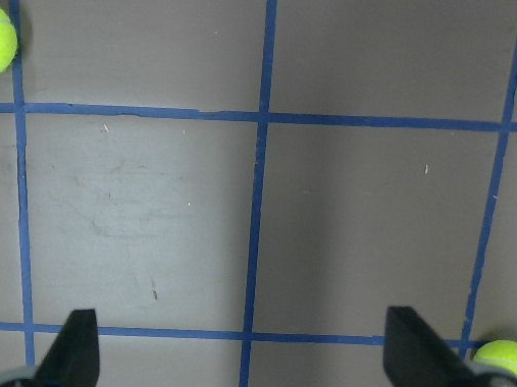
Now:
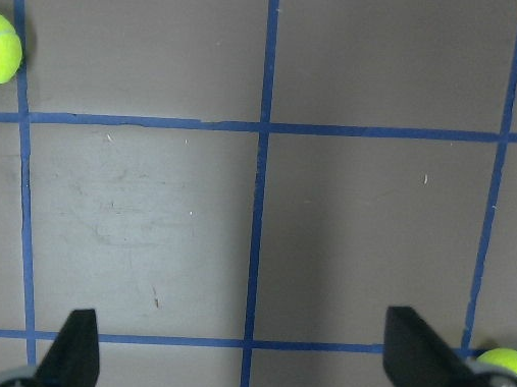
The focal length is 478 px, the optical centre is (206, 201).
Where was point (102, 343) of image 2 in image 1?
[101, 337]
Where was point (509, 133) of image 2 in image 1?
[511, 123]
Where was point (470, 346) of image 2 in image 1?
[470, 338]
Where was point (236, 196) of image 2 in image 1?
[234, 187]
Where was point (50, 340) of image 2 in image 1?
[49, 336]
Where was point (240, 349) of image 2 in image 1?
[239, 341]
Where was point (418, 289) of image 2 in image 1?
[418, 281]
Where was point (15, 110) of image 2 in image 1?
[11, 100]
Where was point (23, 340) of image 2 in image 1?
[22, 333]
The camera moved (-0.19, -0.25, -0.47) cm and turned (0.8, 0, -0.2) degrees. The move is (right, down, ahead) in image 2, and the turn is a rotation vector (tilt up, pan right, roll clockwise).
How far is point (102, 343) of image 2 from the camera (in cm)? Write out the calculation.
In image 1: (101, 337)
Lens distortion: small
With the camera's turn undone = (101, 337) rotated by (-0.8, 0, 0.2) degrees = (100, 344)
Parallax in x = 100 − 102 = -2 px, too small to triangulate
Depth ≈ 53.0 cm
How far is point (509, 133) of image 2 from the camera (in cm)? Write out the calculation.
In image 1: (511, 123)
Lens distortion: small
With the camera's turn undone = (511, 123) rotated by (-0.8, 0, 0.2) degrees = (511, 131)
Parallax in x = 511 − 509 = 2 px, too small to triangulate
Depth ≈ 47.9 cm
